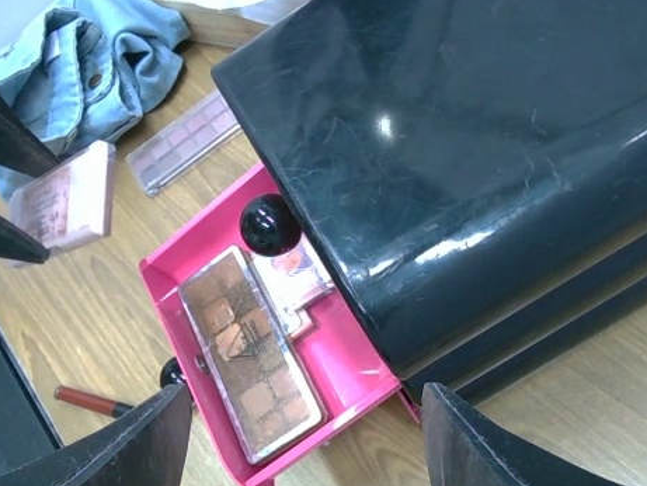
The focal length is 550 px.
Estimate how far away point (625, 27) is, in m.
0.208
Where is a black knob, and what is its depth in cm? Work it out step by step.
Position in the image: (271, 231)
Endpoints: (254, 198), (282, 254)
Size in pixels = √((282 - 254)² + (254 - 198)²) = 63 px
Actual size ≈ 2.9 cm
Distance = focal length × actual size / size in pixels = 550 × 2.9 / 63 = 25.3 cm
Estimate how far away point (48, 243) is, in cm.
28.6
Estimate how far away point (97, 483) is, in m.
0.090
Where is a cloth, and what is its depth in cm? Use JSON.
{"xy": [93, 62], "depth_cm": 53.1}
